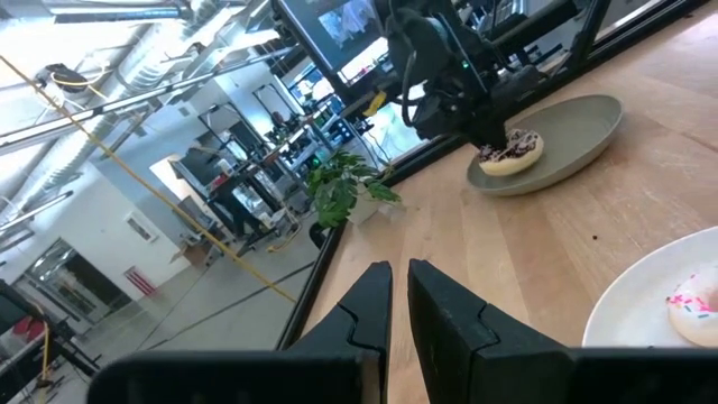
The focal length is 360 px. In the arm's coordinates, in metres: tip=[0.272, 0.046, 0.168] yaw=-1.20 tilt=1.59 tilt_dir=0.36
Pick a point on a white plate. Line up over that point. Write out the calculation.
White plate: pixel (629, 323)
Where the gripper would land: below the image
Offset right in the image ≈ 0.076 m
Offset up in the image ≈ 0.094 m
Image right, in the arm's axes = (cos(yaw), sin(yaw)) = (cos(-1.20), sin(-1.20)) = (0.362, -0.932)
Image up, in the arm's axes = (-sin(yaw), cos(yaw)) = (0.932, 0.362)
Move = offset right * image right + offset up * image up = 0.076 * (0.362, -0.932) + 0.094 * (0.932, 0.362) = (0.115, -0.037) m
Goal = tip + move = (0.272, 0.046) + (0.115, -0.037) = (0.387, 0.009) m
Length of the move = sqrt(0.115^2 + (-0.037)^2) = 0.121 m
Lined up before moving (within 0.02 m)? 0.121 >= 0.02, so no
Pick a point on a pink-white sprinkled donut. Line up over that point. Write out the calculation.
Pink-white sprinkled donut: pixel (691, 303)
Where the gripper would land: below the image
Offset right in the image ≈ 0.105 m
Offset up in the image ≈ 0.077 m
Image right, in the arm's axes = (cos(yaw), sin(yaw)) = (cos(-1.20), sin(-1.20)) = (0.362, -0.932)
Image up, in the arm's axes = (-sin(yaw), cos(yaw)) = (0.932, 0.362)
Move = offset right * image right + offset up * image up = 0.105 * (0.362, -0.932) + 0.077 * (0.932, 0.362) = (0.110, -0.070) m
Goal = tip + move = (0.272, 0.046) + (0.110, -0.070) = (0.382, -0.024) m
Length of the move = sqrt(0.110^2 + (-0.070)^2) = 0.130 m
Lined up before moving (within 0.02 m)? 0.130 >= 0.02, so no
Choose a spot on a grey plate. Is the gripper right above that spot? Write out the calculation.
Grey plate: pixel (574, 125)
Where the gripper would land: below the image
Offset right in the image ≈ 0.210 m
Offset up in the image ≈ 0.365 m
Image right, in the arm's axes = (cos(yaw), sin(yaw)) = (cos(-1.20), sin(-1.20)) = (0.362, -0.932)
Image up, in the arm's axes = (-sin(yaw), cos(yaw)) = (0.932, 0.362)
Move = offset right * image right + offset up * image up = 0.210 * (0.362, -0.932) + 0.365 * (0.932, 0.362) = (0.416, -0.064) m
Goal = tip + move = (0.272, 0.046) + (0.416, -0.064) = (0.688, -0.018) m
Length of the move = sqrt(0.416^2 + (-0.064)^2) = 0.421 m
Lined up (within 0.02 m)? 0.421 >= 0.02, so no
